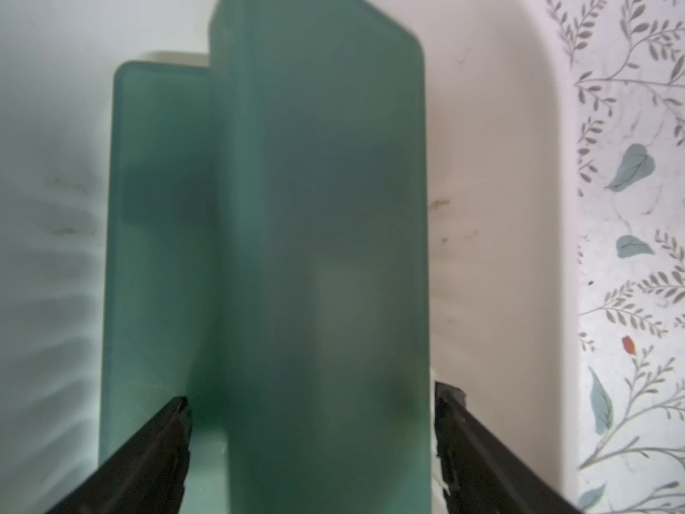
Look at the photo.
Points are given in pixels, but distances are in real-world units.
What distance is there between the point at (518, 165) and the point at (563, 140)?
12mm.

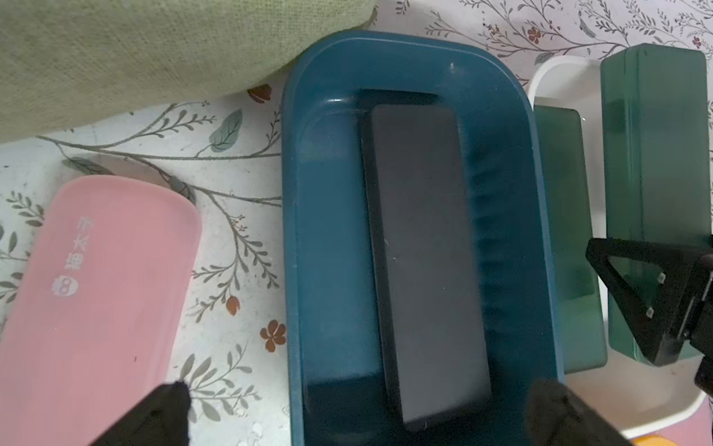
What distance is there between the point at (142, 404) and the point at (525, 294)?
219mm.

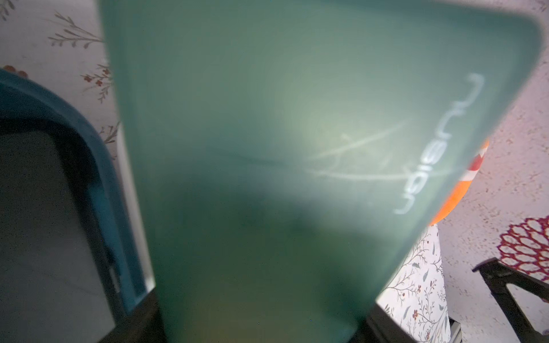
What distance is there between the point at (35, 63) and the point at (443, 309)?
729mm.

